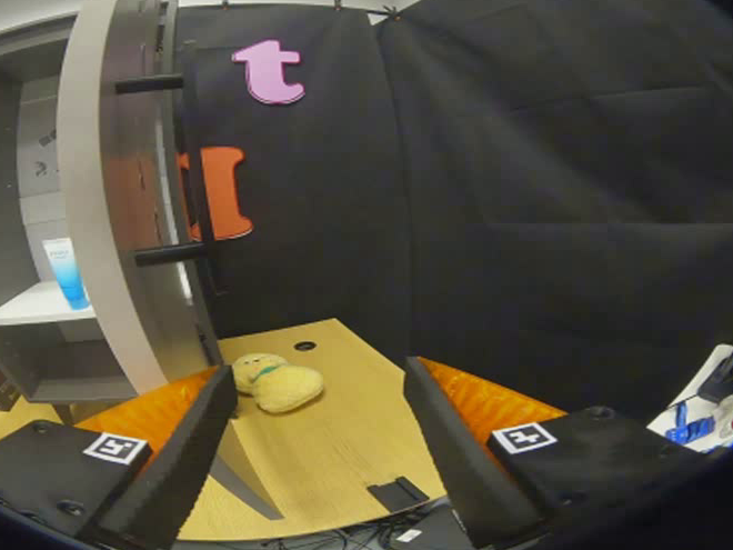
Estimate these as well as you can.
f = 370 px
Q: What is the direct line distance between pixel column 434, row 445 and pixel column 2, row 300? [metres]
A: 0.776 metres
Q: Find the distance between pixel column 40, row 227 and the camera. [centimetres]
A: 58.3 centimetres
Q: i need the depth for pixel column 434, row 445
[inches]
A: 4.8 inches
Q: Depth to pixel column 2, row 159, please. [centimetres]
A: 42.8 centimetres
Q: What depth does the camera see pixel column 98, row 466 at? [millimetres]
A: 61 millimetres
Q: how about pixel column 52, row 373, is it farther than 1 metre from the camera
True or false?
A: false
